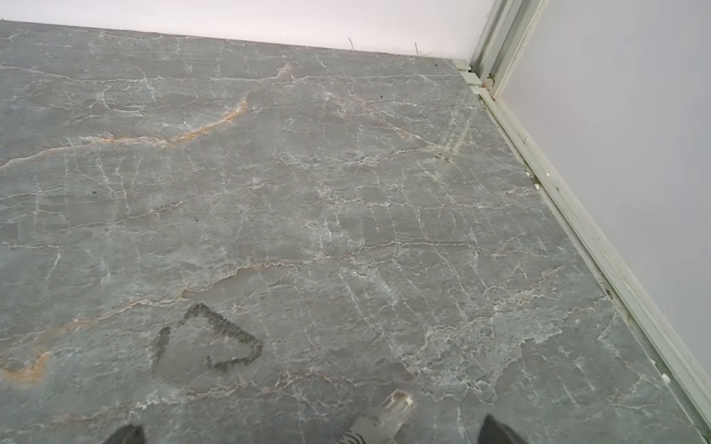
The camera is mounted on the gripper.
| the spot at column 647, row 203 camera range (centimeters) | 32.1 |
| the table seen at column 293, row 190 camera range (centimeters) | 25.7 |
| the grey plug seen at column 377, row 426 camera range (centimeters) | 16.1 |
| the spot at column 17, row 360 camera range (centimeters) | 15.3 |
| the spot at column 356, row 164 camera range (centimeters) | 28.7 |
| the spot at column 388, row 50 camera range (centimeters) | 45.0 |
